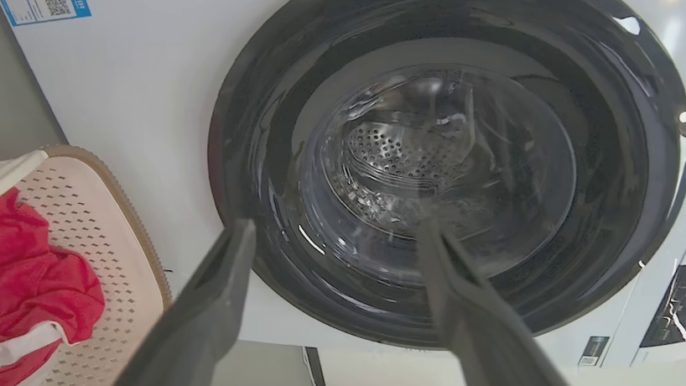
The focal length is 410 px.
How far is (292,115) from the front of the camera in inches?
16.38

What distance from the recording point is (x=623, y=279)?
443mm

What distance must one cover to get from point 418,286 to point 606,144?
282 millimetres

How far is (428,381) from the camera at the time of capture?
140.4 cm

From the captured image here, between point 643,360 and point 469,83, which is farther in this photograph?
point 643,360

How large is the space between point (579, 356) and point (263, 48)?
0.587 meters

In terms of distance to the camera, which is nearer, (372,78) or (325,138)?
(372,78)

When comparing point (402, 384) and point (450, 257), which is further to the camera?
point (402, 384)

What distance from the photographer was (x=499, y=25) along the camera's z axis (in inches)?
12.95

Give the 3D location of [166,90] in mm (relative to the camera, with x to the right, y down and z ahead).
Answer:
(-191, -111, 432)

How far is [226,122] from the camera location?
0.416 m

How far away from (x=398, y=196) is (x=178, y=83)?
0.293 metres

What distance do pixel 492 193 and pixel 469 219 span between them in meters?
0.049

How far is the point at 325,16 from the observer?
0.342 meters

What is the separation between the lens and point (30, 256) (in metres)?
0.442

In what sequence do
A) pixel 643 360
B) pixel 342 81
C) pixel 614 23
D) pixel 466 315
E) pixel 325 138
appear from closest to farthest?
pixel 466 315
pixel 614 23
pixel 342 81
pixel 325 138
pixel 643 360

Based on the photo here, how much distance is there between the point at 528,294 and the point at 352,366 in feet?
3.468

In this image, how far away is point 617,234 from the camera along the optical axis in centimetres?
41.9

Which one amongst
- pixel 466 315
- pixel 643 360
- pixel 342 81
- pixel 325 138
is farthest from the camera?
pixel 643 360

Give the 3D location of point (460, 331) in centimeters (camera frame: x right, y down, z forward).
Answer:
(2.2, 2.6, 8.0)

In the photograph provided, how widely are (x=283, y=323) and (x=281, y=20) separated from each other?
0.452 metres

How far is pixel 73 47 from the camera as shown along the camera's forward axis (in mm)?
422

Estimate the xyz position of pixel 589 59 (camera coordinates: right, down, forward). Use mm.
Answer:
(203, -110, 330)
